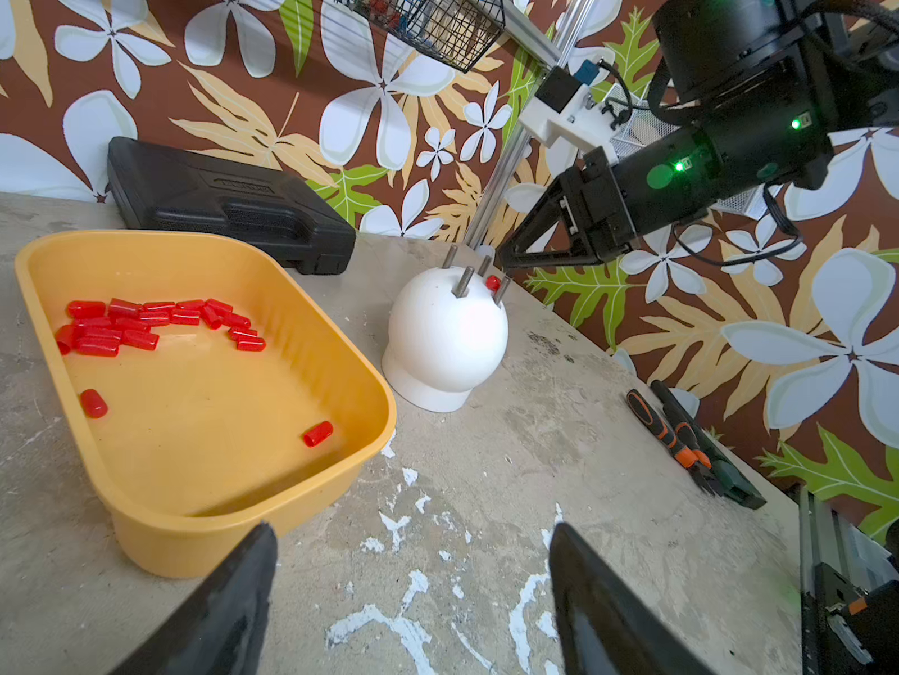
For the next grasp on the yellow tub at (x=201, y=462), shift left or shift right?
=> Left
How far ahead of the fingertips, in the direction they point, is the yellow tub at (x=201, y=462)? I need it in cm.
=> 11.5 centimeters
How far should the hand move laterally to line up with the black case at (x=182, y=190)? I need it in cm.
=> 23.4 centimeters to the left
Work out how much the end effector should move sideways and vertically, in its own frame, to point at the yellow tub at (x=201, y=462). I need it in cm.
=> 13.5 centimeters to the left, then 8.8 centimeters down
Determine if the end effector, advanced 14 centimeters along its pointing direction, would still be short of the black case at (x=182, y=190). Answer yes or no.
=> Yes
